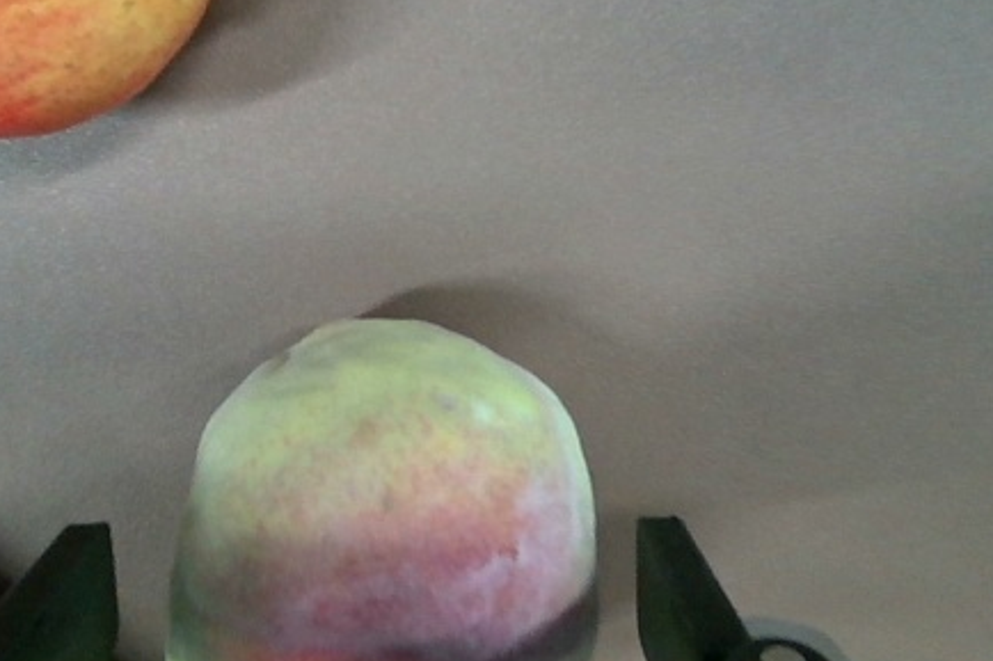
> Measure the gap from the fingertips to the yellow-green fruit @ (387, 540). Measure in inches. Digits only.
2
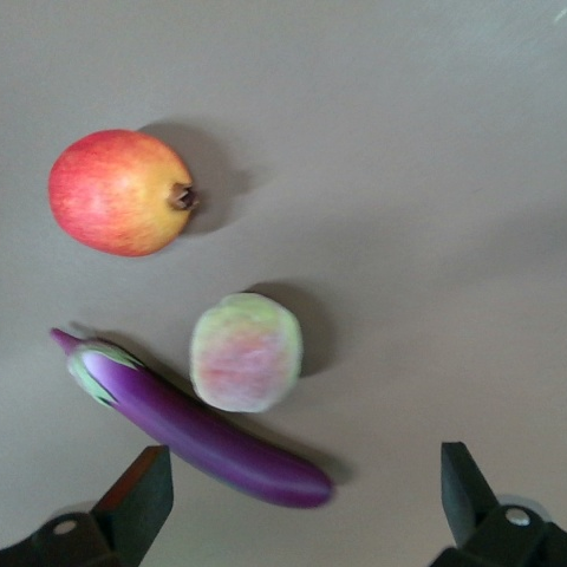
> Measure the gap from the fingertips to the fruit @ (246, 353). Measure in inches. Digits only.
5
